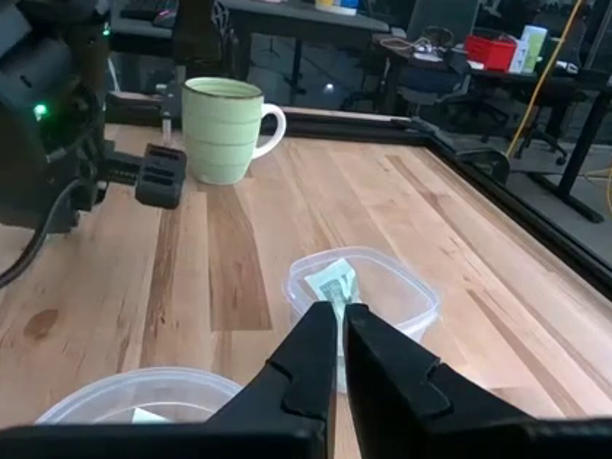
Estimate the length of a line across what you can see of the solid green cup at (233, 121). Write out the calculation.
Real span ≈ 12.5 cm
Endpoints: (233, 80), (233, 182)
Span in the image = 182 - 80 = 102 px
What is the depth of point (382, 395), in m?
0.072
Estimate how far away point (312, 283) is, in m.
0.304
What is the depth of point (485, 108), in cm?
380.2
